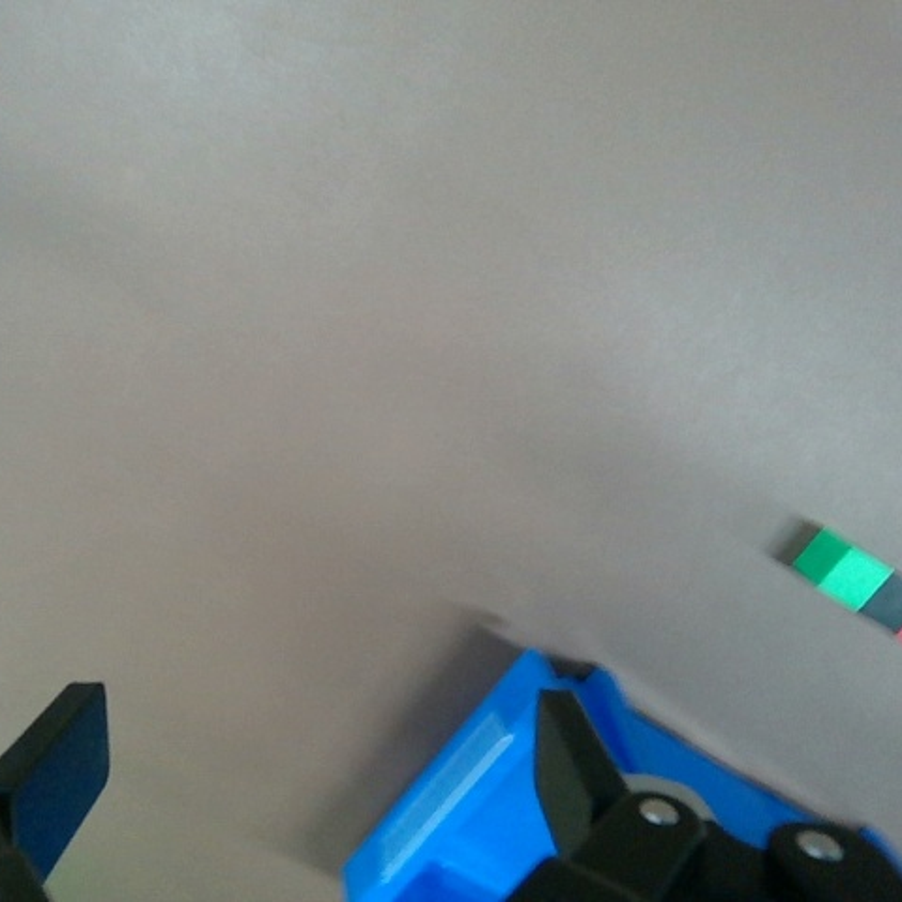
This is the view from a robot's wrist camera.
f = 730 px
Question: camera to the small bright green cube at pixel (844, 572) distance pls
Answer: 48.5 centimeters

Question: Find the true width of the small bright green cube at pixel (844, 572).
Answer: 3.5 centimeters

